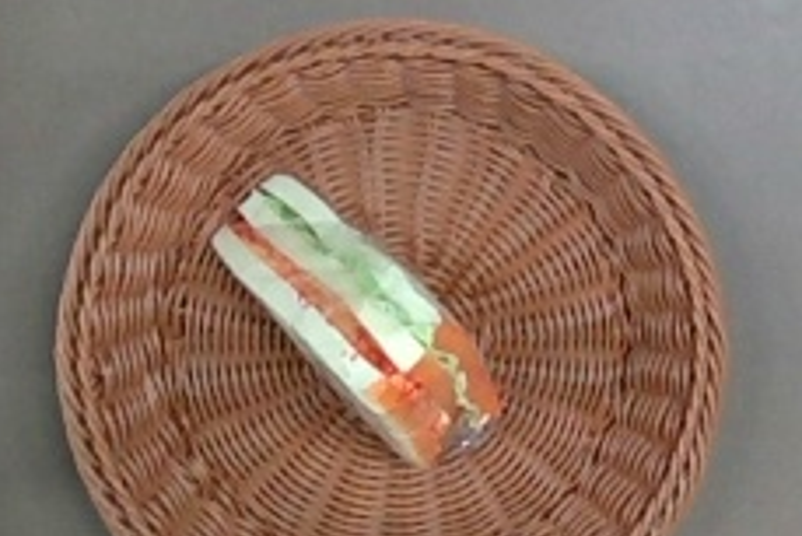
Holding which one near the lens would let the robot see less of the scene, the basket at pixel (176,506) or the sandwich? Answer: the basket
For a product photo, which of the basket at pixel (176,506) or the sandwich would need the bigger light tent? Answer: the basket
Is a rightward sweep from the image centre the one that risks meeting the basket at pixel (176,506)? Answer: no
